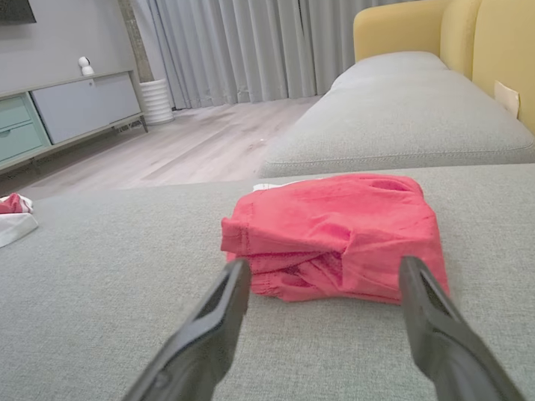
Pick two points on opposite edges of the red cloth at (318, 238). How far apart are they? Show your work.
Actual size ~ 14.4 cm
Edges: (222, 238), (439, 238)
Size in pixels = 439 - 222 = 217 px
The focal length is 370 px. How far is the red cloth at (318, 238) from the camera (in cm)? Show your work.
Depth = focal length * actual size / size in pixels = 370 * 14.4 / 217 = 24.6 cm
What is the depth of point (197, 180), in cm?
178.0
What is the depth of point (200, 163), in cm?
204.6
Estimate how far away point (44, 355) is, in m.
0.254
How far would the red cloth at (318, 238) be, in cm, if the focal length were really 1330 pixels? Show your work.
Depth = focal length * actual size / size in pixels = 1330 * 14.4 / 217 = 88.3 cm
